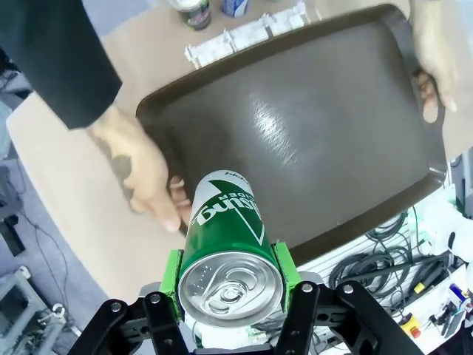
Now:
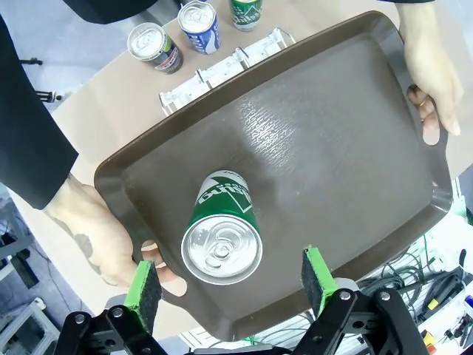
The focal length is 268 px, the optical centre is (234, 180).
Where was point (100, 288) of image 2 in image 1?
[100, 244]
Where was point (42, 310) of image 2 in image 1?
[27, 280]
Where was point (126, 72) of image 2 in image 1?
[153, 26]
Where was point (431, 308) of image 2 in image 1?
[417, 291]
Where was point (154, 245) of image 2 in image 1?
[181, 183]
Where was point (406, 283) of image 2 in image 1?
[396, 263]
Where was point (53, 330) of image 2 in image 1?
[37, 301]
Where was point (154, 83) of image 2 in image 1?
[181, 38]
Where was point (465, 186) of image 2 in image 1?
[456, 176]
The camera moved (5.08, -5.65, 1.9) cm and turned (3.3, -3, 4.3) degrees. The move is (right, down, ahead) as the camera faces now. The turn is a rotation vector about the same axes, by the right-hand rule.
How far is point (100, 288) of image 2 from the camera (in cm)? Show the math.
In image 1: (100, 244)
Lens distortion: too large to triangulate
Depth by eye ~ 56.4 cm
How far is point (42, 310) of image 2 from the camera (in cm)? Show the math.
In image 1: (27, 280)
Lens distortion: too large to triangulate
Depth by eye ~ 164.5 cm
